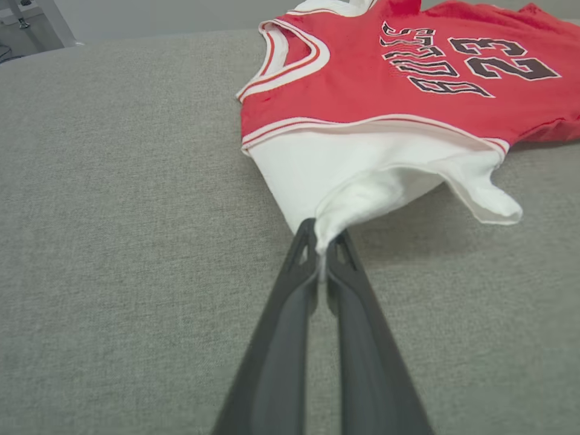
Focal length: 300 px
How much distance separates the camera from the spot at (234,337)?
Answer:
6.2 in
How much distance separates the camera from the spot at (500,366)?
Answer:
5.7 in
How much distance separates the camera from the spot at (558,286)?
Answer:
6.3 in
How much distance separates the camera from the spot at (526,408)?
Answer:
5.3 in
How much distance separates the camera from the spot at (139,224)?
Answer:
7.5 in
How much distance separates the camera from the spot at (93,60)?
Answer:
12.2 in
